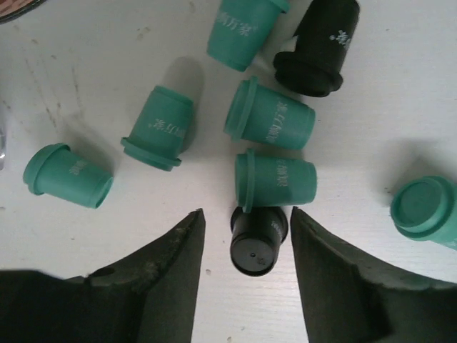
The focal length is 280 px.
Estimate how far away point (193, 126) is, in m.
0.17
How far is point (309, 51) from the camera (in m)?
0.13
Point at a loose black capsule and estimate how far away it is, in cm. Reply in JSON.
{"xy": [255, 243], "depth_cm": 14.3}
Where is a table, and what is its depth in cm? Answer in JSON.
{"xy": [107, 57], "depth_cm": 17.1}
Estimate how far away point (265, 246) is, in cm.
14.2
